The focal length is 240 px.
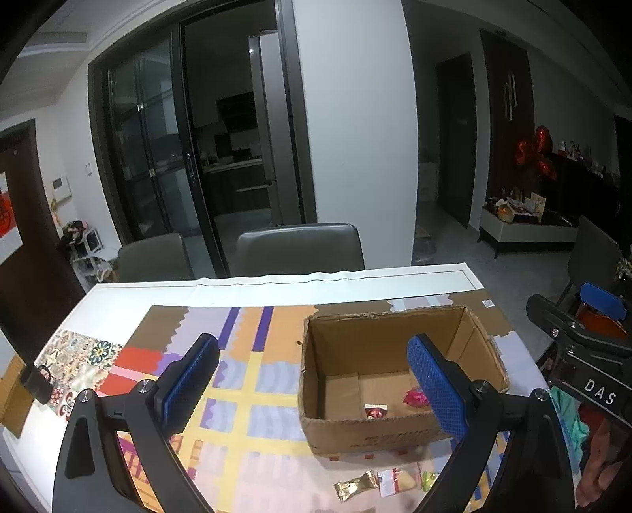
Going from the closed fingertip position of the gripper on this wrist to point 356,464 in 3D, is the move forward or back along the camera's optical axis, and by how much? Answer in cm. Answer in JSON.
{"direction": "forward", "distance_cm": 12.3}

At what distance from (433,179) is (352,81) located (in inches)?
101.76

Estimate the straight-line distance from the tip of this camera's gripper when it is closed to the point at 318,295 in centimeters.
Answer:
46.2

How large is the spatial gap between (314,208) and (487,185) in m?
1.858

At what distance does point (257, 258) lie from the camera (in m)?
0.700

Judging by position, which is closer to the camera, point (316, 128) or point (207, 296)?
point (207, 296)

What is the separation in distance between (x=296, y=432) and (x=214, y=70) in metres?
3.852

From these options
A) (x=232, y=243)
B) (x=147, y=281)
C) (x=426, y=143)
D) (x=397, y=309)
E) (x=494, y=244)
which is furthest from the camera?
(x=426, y=143)

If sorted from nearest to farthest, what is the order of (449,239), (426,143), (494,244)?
1. (494,244)
2. (449,239)
3. (426,143)

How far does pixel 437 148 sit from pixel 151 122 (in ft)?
11.265

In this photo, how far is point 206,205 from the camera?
1.455 m

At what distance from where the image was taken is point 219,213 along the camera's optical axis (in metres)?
3.349

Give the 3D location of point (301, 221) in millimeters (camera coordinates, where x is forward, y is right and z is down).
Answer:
(1484, -73, -287)

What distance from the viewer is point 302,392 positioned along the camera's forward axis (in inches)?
8.64

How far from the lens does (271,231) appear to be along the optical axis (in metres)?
0.698

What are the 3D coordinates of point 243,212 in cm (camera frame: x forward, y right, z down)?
(332.3, -98.9, -80.1)

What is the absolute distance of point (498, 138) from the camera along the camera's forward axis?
154.9 cm

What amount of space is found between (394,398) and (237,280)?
1.716ft

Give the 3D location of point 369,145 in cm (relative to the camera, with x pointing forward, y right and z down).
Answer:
(113.3, 29.8, -64.4)

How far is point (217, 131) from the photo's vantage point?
2965 millimetres

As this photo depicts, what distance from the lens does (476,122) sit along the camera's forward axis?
5.748 ft

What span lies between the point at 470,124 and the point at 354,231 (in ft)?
8.179

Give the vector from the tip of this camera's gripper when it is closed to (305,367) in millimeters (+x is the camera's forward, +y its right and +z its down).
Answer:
(123, -8, 74)

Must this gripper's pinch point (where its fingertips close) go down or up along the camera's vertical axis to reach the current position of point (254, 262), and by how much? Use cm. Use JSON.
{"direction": "up", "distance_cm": 5.3}

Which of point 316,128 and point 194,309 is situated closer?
point 194,309

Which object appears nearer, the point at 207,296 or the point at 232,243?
the point at 207,296

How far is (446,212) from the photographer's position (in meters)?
2.897
